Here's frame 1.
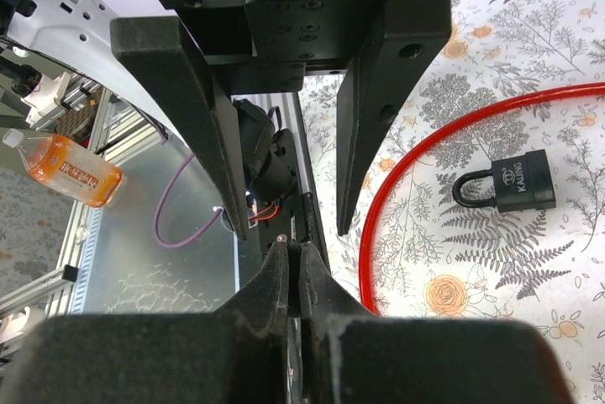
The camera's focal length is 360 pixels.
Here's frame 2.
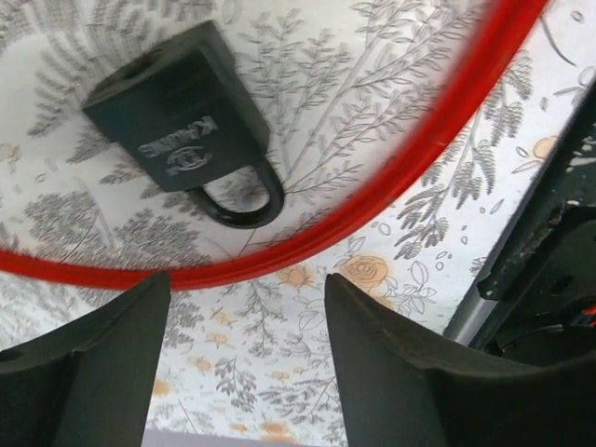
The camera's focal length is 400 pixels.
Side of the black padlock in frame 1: right.
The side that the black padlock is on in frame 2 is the left.
